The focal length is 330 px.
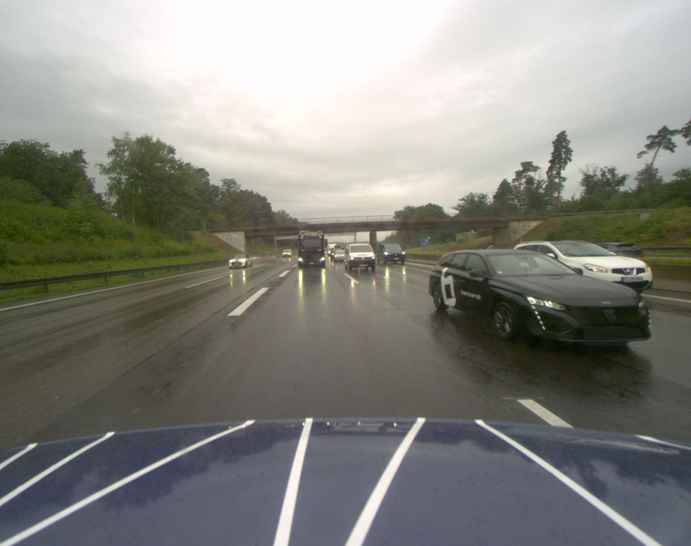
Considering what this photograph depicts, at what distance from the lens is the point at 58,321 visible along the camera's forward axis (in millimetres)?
7973

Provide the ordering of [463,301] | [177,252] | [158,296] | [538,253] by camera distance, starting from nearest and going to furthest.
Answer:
[463,301] < [538,253] < [158,296] < [177,252]

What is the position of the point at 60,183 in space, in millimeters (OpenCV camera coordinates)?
(-63851, -19973, 66654)

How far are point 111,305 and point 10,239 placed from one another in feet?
42.8

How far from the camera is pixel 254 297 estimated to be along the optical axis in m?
11.8

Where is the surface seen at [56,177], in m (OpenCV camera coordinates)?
(-64.33, -21.12, 66.19)

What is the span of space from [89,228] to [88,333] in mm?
21726

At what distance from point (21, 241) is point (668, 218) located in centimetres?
6503

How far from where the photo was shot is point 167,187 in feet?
126

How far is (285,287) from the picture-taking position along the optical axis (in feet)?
47.3

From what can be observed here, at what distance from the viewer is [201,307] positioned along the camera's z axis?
9650mm

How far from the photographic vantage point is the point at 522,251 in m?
12.3

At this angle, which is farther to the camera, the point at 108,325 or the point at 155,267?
the point at 155,267

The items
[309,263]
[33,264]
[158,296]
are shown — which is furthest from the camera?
[309,263]

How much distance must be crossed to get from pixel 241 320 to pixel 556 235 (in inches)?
2301

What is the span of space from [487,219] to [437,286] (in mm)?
59322

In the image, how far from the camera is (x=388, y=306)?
9573 millimetres

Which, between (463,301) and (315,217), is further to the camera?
(315,217)

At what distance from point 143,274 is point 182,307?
1412 centimetres

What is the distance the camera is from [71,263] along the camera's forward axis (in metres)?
18.1

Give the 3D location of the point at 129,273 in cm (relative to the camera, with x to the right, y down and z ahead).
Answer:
(-1314, 1, 1885)

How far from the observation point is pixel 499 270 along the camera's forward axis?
7.45 meters

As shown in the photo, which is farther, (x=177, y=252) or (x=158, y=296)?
(x=177, y=252)
